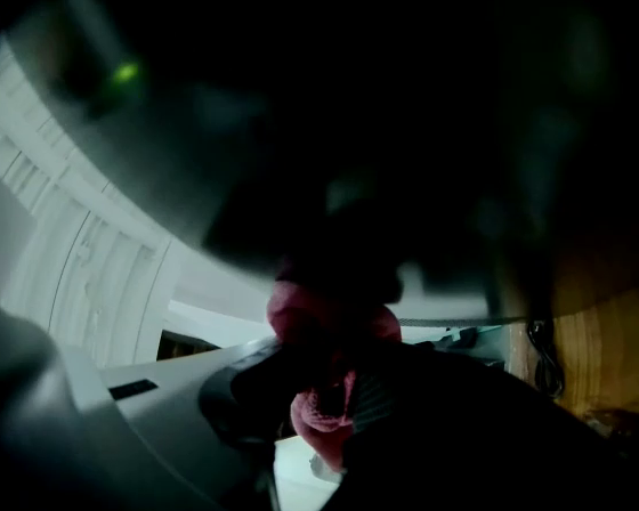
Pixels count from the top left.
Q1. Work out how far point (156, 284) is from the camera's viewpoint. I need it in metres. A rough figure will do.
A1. Approx. 1.08 m.

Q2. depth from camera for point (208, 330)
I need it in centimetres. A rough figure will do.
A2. Approx. 103 cm.

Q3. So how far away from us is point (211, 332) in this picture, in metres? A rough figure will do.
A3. Approx. 1.02 m.

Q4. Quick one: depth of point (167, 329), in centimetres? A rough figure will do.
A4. Approx. 119 cm.

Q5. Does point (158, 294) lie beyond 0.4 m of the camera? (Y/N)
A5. Y.

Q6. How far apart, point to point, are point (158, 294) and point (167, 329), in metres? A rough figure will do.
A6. Approx. 0.37 m.

